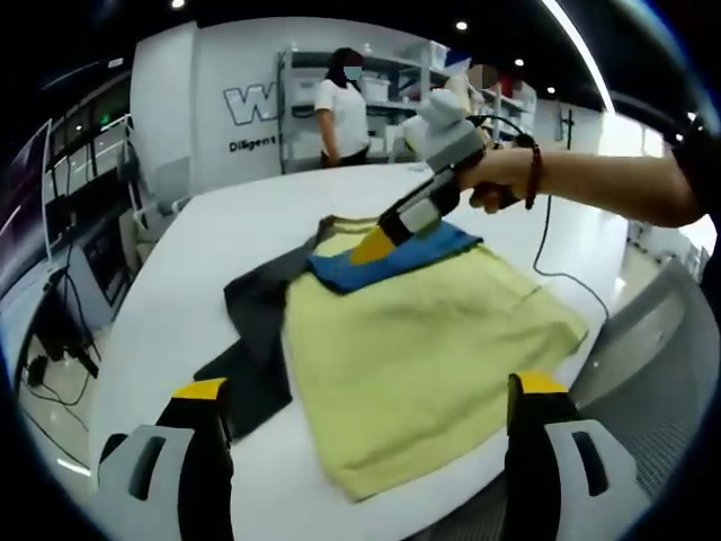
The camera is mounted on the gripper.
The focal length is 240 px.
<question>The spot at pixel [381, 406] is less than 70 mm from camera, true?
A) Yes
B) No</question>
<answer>B) No</answer>
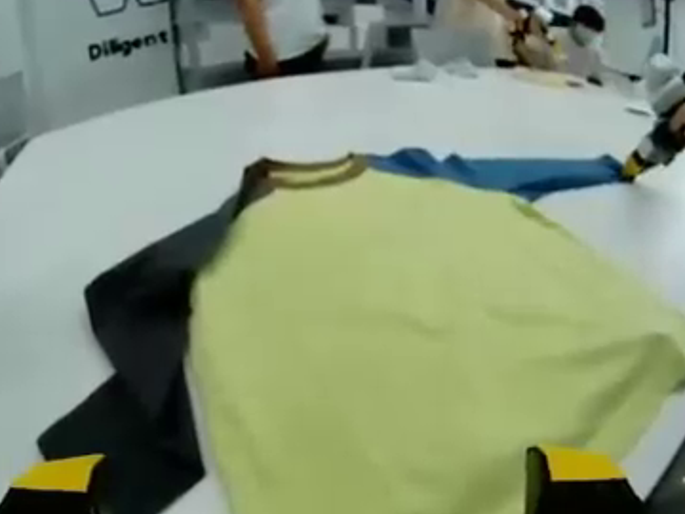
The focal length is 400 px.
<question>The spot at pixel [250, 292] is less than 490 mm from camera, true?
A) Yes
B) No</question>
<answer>A) Yes</answer>
